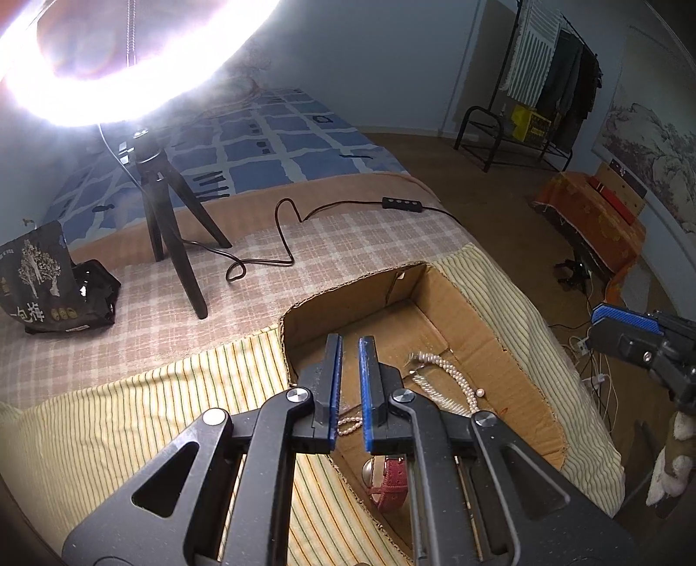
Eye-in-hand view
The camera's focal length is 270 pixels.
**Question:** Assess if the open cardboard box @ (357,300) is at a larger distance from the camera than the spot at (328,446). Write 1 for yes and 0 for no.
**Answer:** 1

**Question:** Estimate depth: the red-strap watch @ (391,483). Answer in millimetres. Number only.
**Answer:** 137

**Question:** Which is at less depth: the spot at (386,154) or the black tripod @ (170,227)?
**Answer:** black tripod @ (170,227)

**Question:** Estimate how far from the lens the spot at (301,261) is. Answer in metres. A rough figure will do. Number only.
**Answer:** 0.34

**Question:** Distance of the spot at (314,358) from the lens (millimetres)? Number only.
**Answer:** 246

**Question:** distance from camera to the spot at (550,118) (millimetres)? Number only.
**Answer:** 1448

